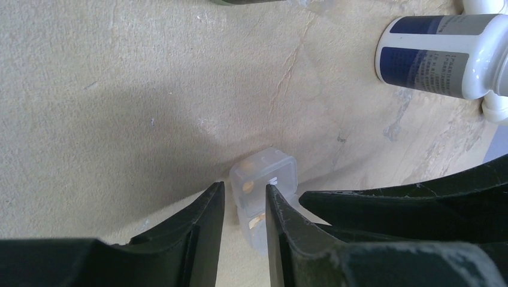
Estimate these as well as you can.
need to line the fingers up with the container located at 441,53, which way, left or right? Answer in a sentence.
In the photo, the container located at 441,53 is found to the right of the gripper.
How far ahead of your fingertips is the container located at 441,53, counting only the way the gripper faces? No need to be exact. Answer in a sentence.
Only counting the approach direction, the container located at 441,53 is forward of the fingertip plane by 7 centimeters.
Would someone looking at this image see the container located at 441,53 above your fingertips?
Yes.
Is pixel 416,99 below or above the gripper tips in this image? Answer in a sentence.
Pixel 416,99 appears above the gripper tips in the image.
